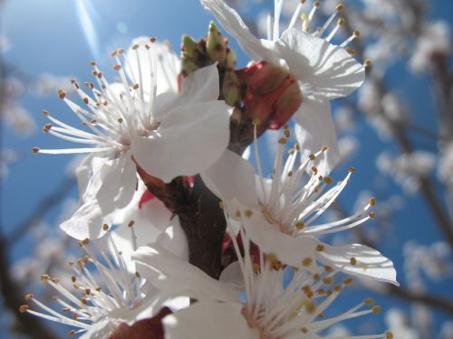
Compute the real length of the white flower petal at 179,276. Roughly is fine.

Along its longest axis, the white flower petal at 179,276 measures 1 cm.

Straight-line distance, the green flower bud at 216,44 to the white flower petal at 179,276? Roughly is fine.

The distance from the green flower bud at 216,44 to the white flower petal at 179,276 is 3 cm.

